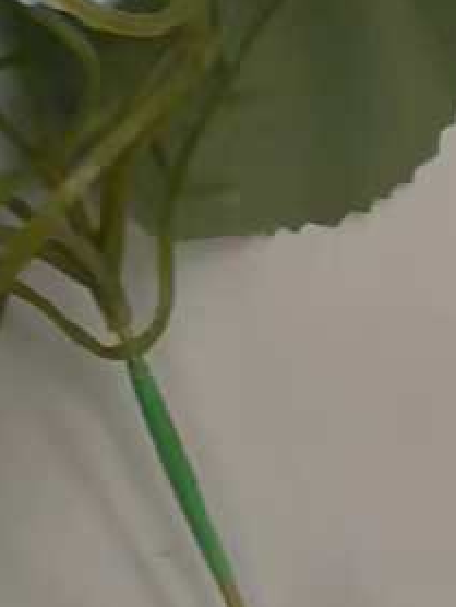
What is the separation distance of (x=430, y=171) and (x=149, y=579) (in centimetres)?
9.5

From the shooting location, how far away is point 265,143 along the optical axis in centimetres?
15.5

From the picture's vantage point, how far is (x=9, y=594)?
0.519 ft

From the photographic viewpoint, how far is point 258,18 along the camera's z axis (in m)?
0.150

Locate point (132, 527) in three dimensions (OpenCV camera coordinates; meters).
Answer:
(-0.018, 0.040, 0.164)

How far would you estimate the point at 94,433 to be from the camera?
157mm

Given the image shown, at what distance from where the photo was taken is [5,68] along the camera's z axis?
0.444 feet

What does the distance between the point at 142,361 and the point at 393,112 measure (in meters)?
0.068

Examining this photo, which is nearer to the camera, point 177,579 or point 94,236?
point 94,236

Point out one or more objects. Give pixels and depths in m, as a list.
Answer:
- hydrangea stem [195,516]: 0.161 m

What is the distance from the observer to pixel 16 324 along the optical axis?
0.148 meters

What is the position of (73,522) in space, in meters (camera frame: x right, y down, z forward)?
(-0.028, 0.039, 0.160)

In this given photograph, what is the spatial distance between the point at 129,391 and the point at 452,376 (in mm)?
69

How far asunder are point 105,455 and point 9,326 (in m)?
0.030

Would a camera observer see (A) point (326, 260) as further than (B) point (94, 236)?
Yes

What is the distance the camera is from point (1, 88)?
0.136 m

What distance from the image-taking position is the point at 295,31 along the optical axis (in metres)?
0.153

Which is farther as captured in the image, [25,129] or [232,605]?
[232,605]
